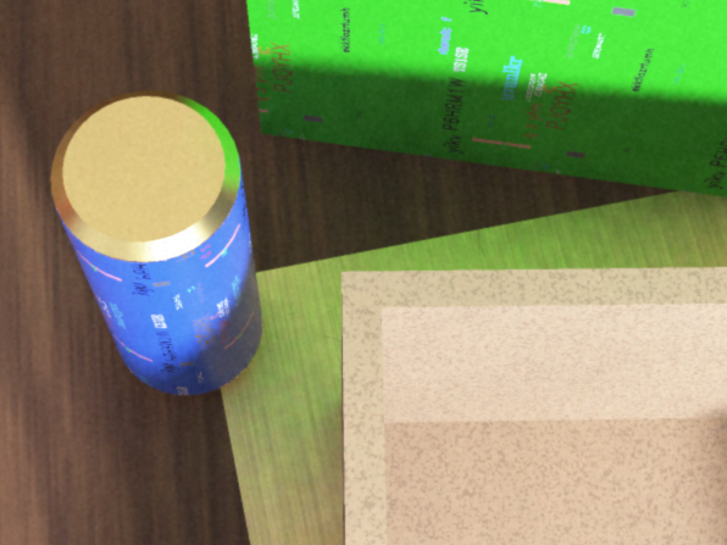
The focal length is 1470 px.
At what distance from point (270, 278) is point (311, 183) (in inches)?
1.64

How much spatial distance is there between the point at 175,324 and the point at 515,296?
0.11 meters

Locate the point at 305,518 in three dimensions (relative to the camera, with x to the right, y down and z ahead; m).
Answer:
(-0.020, 0.086, 0.509)

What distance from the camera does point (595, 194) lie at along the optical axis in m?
0.56

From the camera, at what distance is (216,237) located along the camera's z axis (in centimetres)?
41.1

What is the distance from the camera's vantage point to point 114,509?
510 millimetres

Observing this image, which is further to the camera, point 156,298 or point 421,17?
point 421,17

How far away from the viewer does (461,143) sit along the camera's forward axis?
54.7 cm

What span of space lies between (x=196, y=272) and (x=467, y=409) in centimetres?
12.8

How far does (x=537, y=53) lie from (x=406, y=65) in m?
0.05

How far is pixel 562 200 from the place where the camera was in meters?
0.56

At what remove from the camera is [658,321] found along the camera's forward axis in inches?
16.75

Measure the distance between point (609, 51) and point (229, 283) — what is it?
14.3 cm

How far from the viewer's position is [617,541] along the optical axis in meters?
0.51

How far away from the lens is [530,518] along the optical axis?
0.51m

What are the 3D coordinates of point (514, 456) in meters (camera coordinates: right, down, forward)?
(0.053, 0.065, 0.515)

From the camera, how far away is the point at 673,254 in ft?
1.80

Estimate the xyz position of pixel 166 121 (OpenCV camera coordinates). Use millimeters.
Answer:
(-55, -43, 415)

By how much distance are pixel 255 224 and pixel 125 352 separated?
7.9 centimetres
